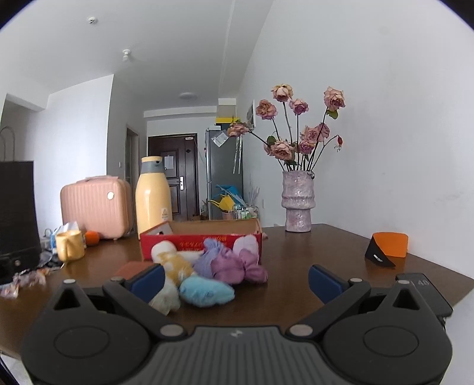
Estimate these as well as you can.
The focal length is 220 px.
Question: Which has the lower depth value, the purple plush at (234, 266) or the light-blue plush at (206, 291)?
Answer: The light-blue plush is closer to the camera.

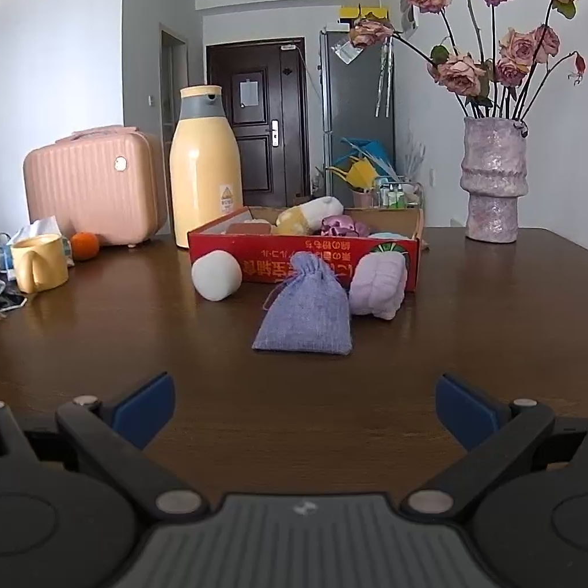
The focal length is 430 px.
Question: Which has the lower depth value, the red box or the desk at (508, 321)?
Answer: The desk is closer to the camera.

